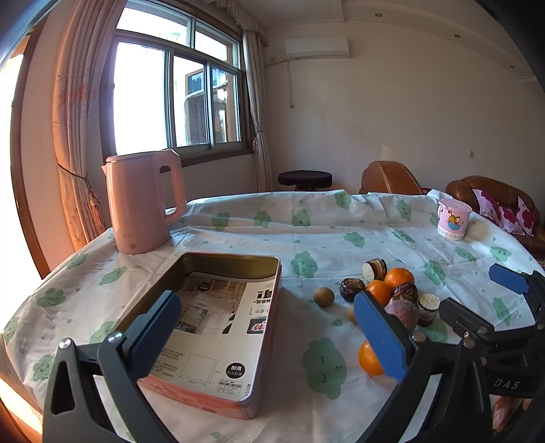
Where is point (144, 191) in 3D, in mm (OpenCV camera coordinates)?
(-255, -88, 376)

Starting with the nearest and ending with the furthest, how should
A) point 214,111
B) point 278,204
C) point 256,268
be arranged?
point 256,268 < point 278,204 < point 214,111

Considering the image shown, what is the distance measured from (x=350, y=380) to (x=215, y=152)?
193.3 centimetres

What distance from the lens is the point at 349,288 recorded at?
24.7 cm

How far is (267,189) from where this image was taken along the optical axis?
96.96 inches

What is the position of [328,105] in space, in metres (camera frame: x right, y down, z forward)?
(0.753, -1.540, 2.099)

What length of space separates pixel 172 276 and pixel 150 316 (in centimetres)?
20.7

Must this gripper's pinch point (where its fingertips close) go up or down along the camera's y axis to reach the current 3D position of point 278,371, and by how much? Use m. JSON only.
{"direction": "down", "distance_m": 0.098}

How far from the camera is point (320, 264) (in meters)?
0.334

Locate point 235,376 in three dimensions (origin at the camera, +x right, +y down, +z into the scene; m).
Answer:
(-0.029, 0.136, 0.163)

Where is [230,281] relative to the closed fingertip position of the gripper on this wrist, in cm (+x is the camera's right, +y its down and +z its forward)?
(-5.4, 3.7, 17.2)

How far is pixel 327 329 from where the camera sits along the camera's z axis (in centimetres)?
21.2

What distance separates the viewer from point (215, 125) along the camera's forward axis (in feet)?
5.778

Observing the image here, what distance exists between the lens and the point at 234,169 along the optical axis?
207.1 cm

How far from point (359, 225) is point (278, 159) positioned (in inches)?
91.05

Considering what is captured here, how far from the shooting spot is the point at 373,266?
26.9 cm

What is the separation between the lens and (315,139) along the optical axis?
7.663ft

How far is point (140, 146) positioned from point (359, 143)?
2271 mm

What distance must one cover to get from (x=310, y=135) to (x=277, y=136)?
16.40 inches

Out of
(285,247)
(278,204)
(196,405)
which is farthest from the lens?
(278,204)

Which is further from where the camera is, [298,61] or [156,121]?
[298,61]

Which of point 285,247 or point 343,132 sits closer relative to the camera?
point 285,247

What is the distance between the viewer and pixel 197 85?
4.822 ft

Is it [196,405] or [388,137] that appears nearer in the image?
[196,405]

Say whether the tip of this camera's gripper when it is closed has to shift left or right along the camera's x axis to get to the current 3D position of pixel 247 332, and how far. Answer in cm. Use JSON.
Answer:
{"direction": "left", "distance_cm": 2.1}

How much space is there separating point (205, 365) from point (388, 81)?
2888 millimetres

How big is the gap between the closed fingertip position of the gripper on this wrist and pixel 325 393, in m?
0.120
